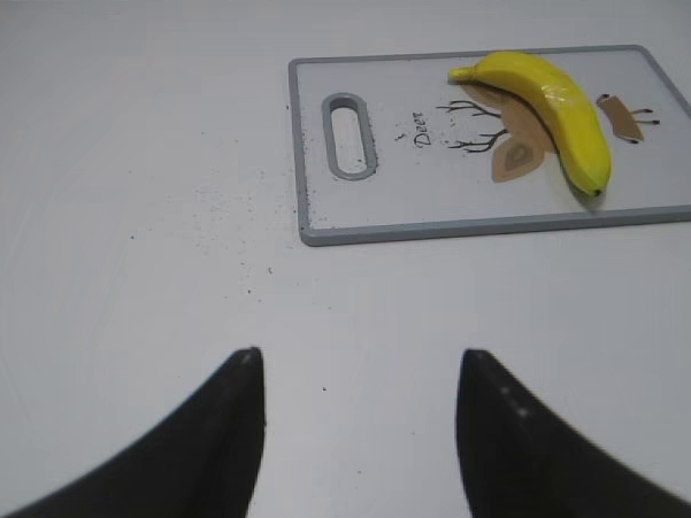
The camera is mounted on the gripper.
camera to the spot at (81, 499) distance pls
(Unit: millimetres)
Estimated at 67mm.
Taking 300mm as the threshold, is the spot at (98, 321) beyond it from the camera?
Yes
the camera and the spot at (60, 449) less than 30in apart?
Yes
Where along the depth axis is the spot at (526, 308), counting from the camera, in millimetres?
Approximately 383mm.
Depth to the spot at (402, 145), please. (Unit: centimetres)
I'd say 48cm.
